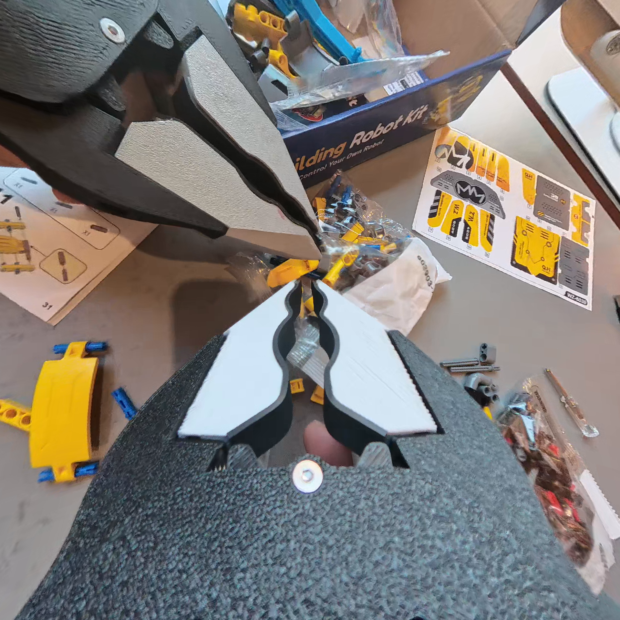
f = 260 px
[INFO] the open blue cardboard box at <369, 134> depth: 184 mm
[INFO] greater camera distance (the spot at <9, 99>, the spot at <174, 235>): the spot at <174, 235>
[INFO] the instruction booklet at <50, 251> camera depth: 158 mm
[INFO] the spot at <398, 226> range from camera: 199 mm
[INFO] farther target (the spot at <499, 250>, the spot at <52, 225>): the spot at <499, 250>
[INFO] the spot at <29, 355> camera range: 146 mm
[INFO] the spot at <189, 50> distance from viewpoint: 94 mm
